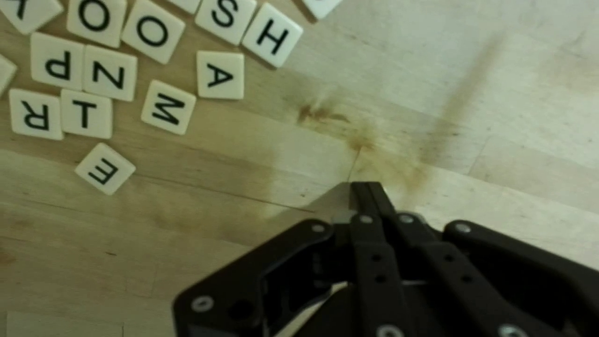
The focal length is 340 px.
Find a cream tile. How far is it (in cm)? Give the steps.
Pixel: (34, 106)
Endpoints: (33, 136), (39, 93)
Size in pixels = √((39 − 33)² + (136 − 93)²) = 43 px
True size ≈ 1.9 cm
Distance = focal length × true size / size in pixels = 340 × 1.9 / 43 = 15.0 cm
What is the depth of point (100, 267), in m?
0.178
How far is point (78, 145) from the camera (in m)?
0.152
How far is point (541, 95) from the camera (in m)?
0.166
